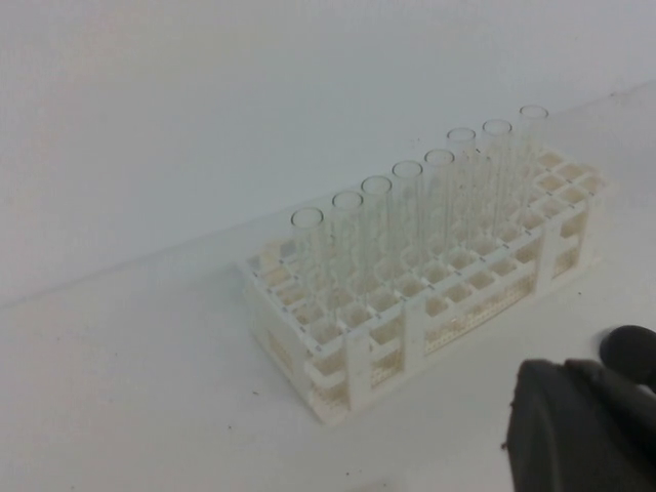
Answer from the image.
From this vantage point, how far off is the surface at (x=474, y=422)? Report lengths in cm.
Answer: 35.4 cm
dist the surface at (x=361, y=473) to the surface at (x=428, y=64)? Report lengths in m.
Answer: 0.339 m
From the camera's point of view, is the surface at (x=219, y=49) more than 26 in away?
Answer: no
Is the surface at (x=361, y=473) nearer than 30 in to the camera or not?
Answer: yes
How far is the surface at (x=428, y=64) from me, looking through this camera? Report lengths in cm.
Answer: 52.5 cm
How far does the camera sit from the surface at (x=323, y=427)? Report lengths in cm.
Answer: 37.1 cm
